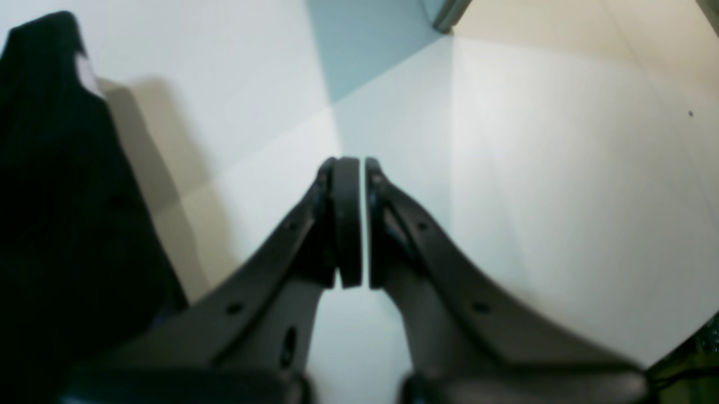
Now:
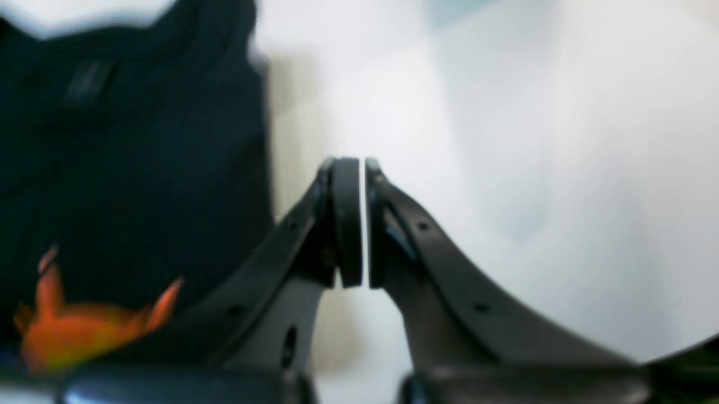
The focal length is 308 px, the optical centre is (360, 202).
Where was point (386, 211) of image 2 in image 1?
on the gripper
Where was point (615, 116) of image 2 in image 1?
[494, 186]
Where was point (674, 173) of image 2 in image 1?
[547, 234]
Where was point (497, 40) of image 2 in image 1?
[383, 119]
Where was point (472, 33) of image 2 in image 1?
[358, 113]
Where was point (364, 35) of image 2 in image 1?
[243, 123]
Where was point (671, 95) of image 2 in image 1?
[539, 158]
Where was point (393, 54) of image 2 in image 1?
[276, 143]
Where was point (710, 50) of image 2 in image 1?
[567, 112]
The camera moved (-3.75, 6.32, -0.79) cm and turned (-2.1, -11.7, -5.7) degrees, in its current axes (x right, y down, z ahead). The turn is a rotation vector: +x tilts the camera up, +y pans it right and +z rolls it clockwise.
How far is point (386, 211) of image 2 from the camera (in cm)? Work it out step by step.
Match in image 1: it moves with the camera, so can't triangulate
Estimated depth ≈ 9.3 cm
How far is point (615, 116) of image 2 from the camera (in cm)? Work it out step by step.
Match in image 1: (494, 186)
Lens distortion: small
Corrected for the turn = (494, 186) rotated by (2.1, 11.7, 5.7) degrees = (579, 190)
Disparity in y = 190 - 116 = 74 px
Pixels from centre = 190 - 202 = -12 px
Depth = (focal length * move down - pixels from centre * move ahead) / disparity = (308 * 6.32 - (-12) * (-0.79)) / 74 = (1946.56 - 9.48) / 74 = 1937.08 / 74 = 26.2 cm
